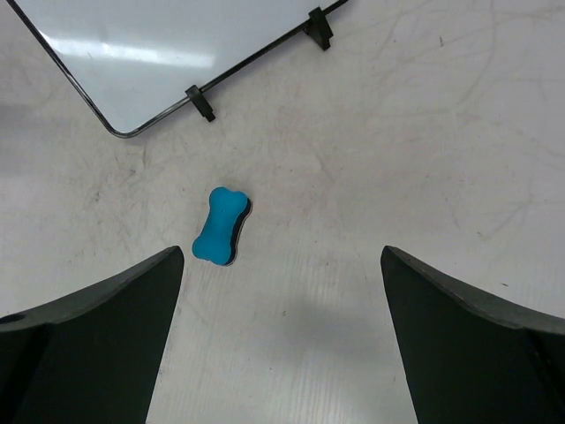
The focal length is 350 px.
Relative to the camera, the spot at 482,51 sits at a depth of 34.3 centimeters.
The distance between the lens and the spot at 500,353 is 6.9 centimeters.
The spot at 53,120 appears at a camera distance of 42.2 centimeters.
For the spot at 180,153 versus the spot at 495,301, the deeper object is the spot at 180,153.
